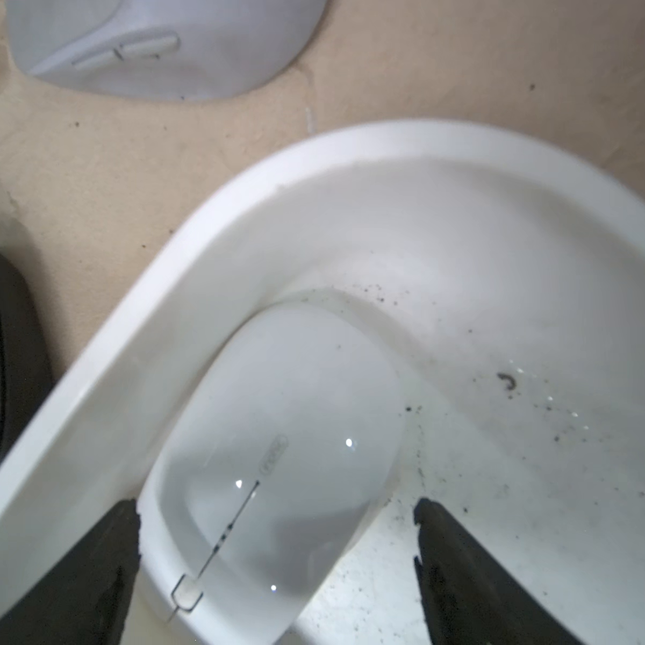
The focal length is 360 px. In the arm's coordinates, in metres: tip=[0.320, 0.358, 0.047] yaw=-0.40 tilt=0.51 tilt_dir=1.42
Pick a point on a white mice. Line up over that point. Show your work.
White mice: at (270, 471)
Where the gripper would land: (280, 523)
Error right in the picture: about -0.002 m
Error up in the picture: about 0.013 m
Picture right, in the arm's axes = (cos(yaw), sin(yaw)) = (cos(-0.40), sin(-0.40)) = (0.921, -0.389)
Picture up, in the arm's axes = (-sin(yaw), cos(yaw)) = (0.389, 0.921)
Move = error right * picture right + error up * picture up = -0.002 * (0.921, -0.389) + 0.013 * (0.389, 0.921) = (0.003, 0.013) m
Goal = tip + move = (0.320, 0.358) + (0.003, 0.013) = (0.323, 0.371) m
Length of the move = sqrt(0.003^2 + 0.013^2) = 0.013 m
Lined up already (within 0.02 m)? 0.013 < 0.02, so yes
